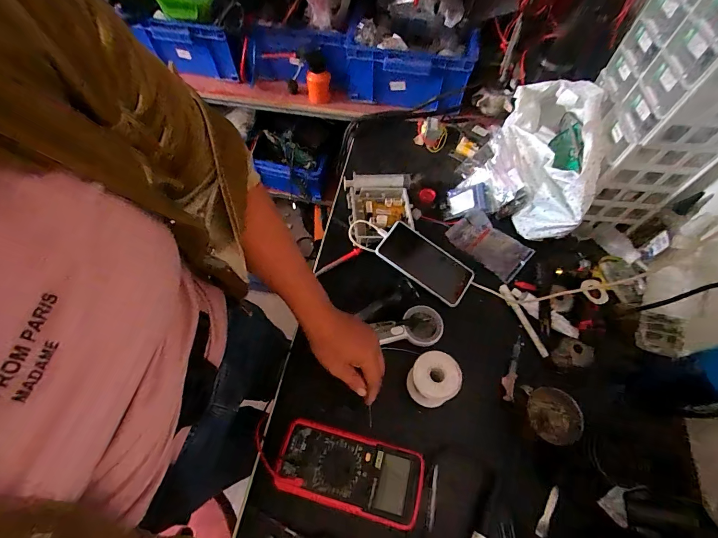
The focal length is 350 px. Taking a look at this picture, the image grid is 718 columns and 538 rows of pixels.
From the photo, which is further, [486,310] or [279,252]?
[486,310]

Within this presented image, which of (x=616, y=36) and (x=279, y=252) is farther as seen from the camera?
(x=616, y=36)

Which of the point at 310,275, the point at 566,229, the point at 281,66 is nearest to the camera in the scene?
the point at 310,275

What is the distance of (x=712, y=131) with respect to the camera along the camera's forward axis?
1.475 feet

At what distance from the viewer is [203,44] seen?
0.857 m

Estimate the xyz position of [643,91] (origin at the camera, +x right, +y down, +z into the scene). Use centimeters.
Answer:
(38.7, -24.1, 47.2)

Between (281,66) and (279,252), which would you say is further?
(281,66)

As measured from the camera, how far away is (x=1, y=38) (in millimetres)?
143

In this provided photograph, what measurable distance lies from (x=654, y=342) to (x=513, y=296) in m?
0.211

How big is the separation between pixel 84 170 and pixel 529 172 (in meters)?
0.607

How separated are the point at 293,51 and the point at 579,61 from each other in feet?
2.001

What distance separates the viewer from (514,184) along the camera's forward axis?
61.3cm

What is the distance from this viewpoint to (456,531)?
1.444ft

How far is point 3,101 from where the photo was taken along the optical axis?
0.137 m

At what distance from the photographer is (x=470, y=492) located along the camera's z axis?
46.4 cm

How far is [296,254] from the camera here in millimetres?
391

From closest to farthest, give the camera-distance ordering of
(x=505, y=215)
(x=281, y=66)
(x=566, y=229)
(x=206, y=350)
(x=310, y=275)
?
(x=206, y=350) → (x=310, y=275) → (x=566, y=229) → (x=505, y=215) → (x=281, y=66)

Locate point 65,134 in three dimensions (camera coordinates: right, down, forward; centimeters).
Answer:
(-13.5, -6.2, 16.0)

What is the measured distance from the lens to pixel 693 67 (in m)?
0.405

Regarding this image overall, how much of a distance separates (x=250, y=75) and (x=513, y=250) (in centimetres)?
76.9

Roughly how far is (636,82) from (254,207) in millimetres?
549

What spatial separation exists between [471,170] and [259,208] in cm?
49.0

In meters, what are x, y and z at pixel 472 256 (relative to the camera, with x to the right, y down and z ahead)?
(0.203, -0.023, 0.620)
